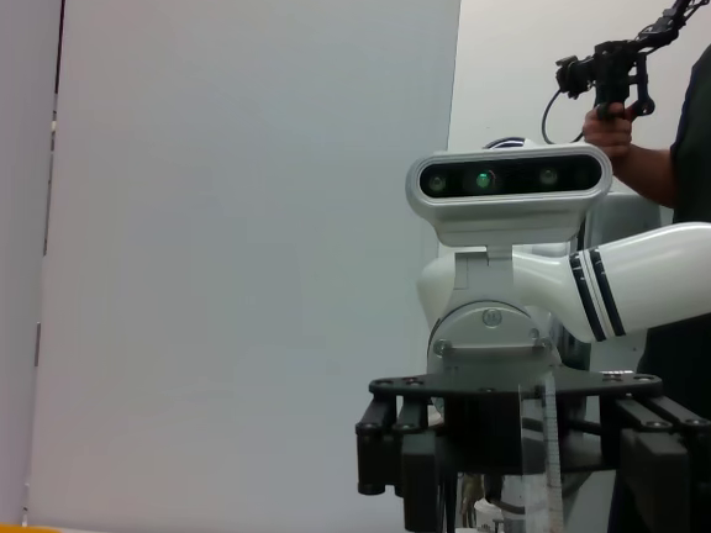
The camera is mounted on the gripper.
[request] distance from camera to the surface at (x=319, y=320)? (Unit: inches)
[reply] Approximately 29.7 in.
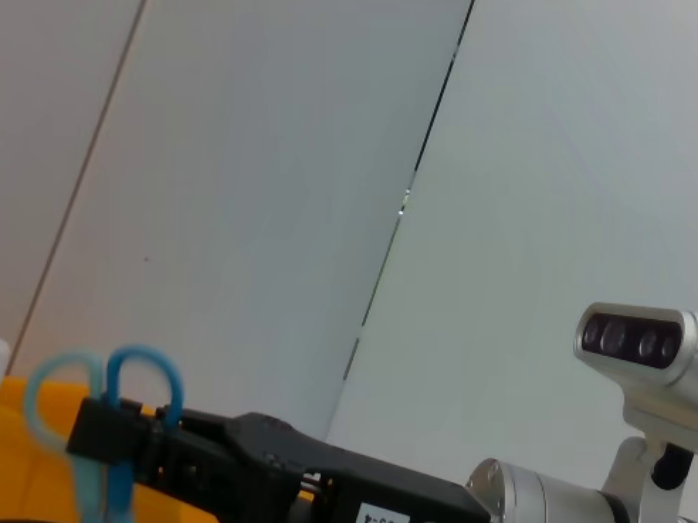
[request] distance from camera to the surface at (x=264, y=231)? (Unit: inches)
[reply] Approximately 27.0 in.
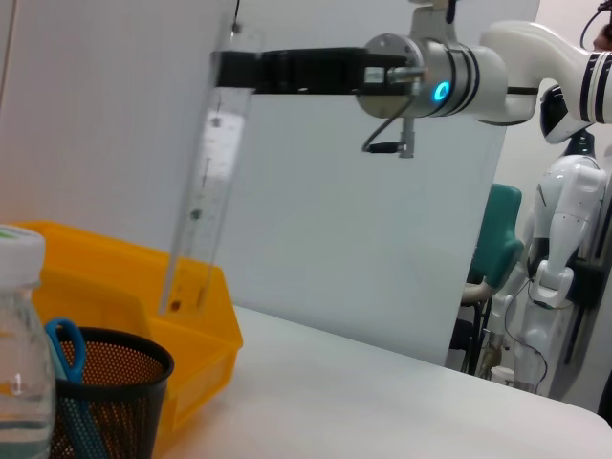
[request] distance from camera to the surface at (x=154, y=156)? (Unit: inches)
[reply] Approximately 28.1 in.
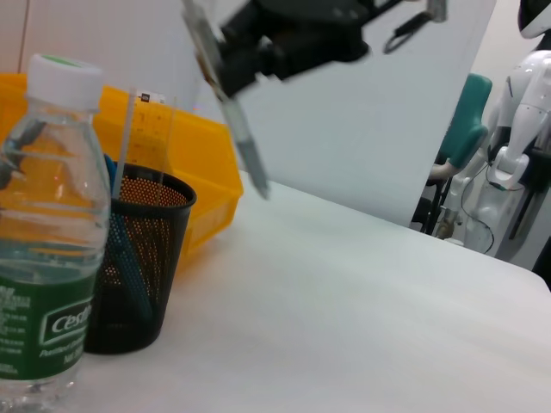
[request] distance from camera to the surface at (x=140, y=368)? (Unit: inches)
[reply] Approximately 13.0 in.
